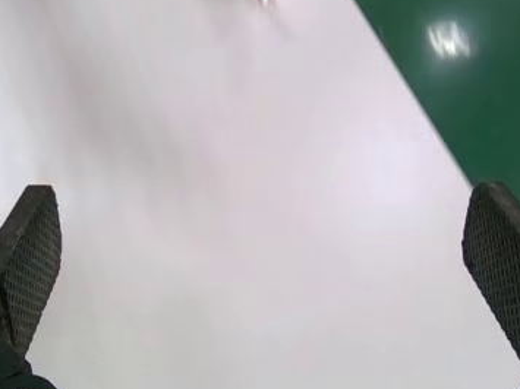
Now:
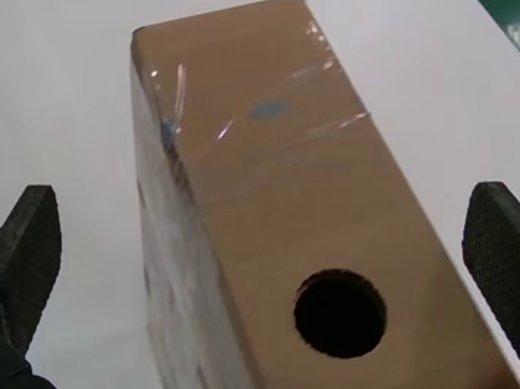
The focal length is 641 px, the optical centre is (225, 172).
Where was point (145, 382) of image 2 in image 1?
out of view
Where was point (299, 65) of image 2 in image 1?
out of view
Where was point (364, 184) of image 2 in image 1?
out of view
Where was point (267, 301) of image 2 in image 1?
out of view
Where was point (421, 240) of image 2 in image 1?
out of view
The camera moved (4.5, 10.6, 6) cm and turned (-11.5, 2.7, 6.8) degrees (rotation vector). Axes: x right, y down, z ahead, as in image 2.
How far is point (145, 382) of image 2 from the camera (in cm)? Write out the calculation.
Match in image 1: out of view, so can't triangulate
Depth ≈ 34.8 cm
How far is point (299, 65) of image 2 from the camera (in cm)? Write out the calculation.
Match in image 1: out of view, so can't triangulate
Depth ≈ 16.4 cm
